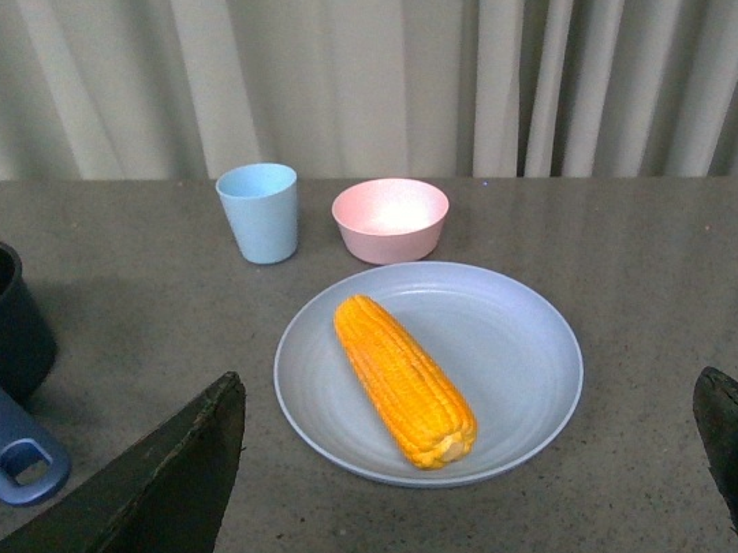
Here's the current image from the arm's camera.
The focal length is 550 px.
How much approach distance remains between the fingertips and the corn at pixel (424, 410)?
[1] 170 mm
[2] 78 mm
1

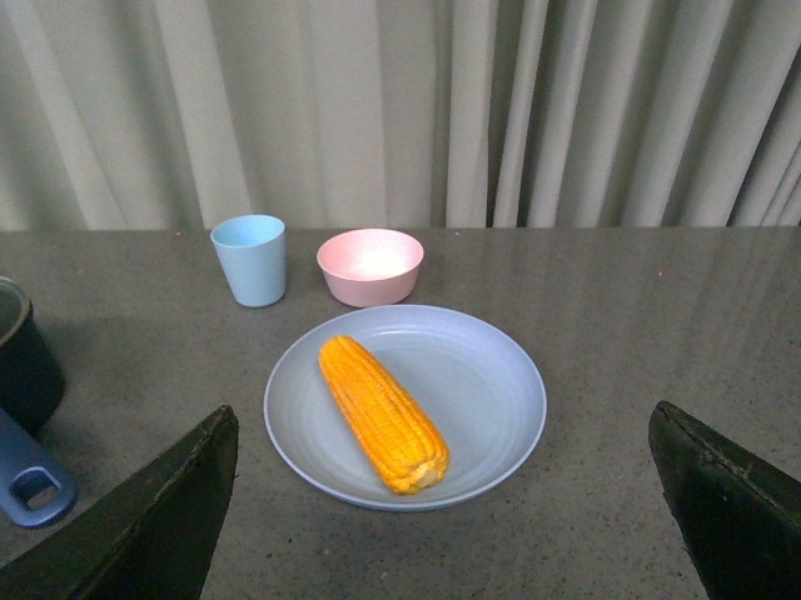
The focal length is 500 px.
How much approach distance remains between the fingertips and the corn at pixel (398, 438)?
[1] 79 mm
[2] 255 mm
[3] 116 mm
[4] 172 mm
4

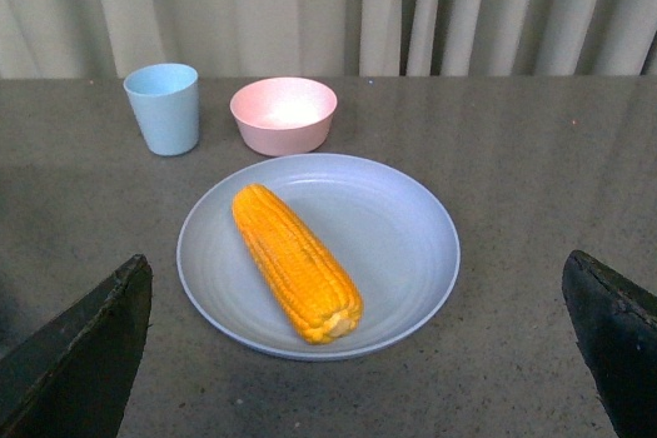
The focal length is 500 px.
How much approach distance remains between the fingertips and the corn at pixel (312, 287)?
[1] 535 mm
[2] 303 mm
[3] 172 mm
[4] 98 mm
3

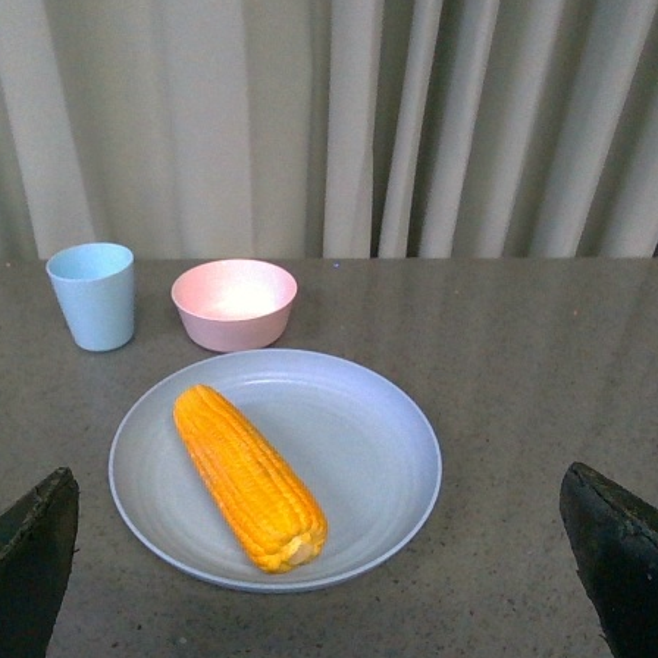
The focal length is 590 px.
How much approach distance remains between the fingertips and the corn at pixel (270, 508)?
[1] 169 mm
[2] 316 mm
1

